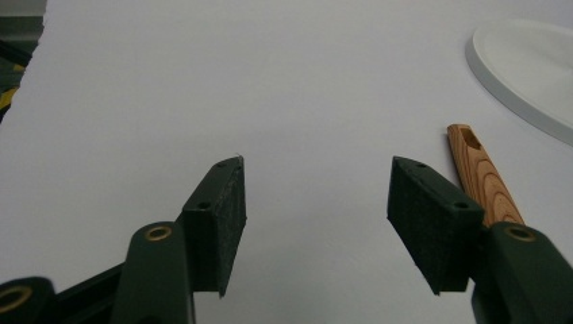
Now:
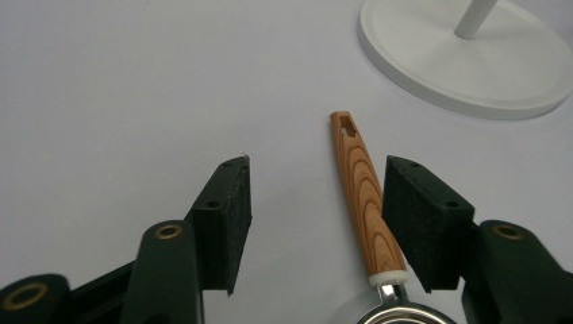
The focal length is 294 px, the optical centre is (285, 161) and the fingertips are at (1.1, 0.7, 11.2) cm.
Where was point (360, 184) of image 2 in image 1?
[493, 198]
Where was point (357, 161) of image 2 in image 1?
[487, 174]
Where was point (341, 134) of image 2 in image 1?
[464, 145]
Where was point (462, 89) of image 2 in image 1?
out of view
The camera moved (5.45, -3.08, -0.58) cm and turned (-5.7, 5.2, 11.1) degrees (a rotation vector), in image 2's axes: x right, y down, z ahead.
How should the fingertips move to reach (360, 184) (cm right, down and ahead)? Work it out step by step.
In image 1: (493, 198)
Lens distortion: small
Corrected for the turn = (493, 198) rotated by (5.7, -5.2, -11.1) degrees = (455, 132)
Shift in x = 455 - 360 = 95 px
Pixels from centre = 455 - 285 = 170 px
Depth = (focal length * move right - pixels from centre * move ahead) / shift = (294 * 5.45 - 170 * (-0.58)) / 95 = (1602.3 - (-98.6)) / 95 = 1700.9 / 95 = 17.9 cm
Right of the camera = (x - centre x) * depth / focal length = (360 - 285) * 17.9 / 294 = 4.6 cm
Down from the camera = (y - centre y) * depth / focal length = (184 - 161) * 17.9 / 294 = 1.4 cm
From the fingertips = (right, down, depth) - fingertips = (4.6, 1.4, 17.9) - (1.1, 0.7, 11.2) = (3.5, 0.7, 6.7) cm
Would closing now pinch that exact spot? no
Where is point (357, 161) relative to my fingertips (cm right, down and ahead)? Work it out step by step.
In image 1: (487, 174)
Lens distortion: small
Corrected for the turn = (487, 174) rotated by (5.7, -5.2, -11.1) degrees = (447, 110)
Shift in x = 447 - 357 = 90 px
Pixels from centre = 447 - 285 = 162 px
Depth = (focal length * move right - pixels from centre * move ahead) / shift = (294 * 5.45 - 162 * (-0.58)) / 90 = (1602.3 - (-93.96)) / 90 = 1696.26 / 90 = 18.8 cm
Right of the camera = (x - centre x) * depth / focal length = (357 - 285) * 18.8 / 294 = 4.6 cm
Down from the camera = (y - centre y) * depth / focal length = (161 - 161) * 18.8 / 294 = 0.0 cm
From the fingertips = (right, down, depth) - fingertips = (4.6, 0.0, 18.8) - (1.1, 0.7, 11.2) = (3.5, -0.7, 7.6) cm
Would closing now pinch that exact spot? no
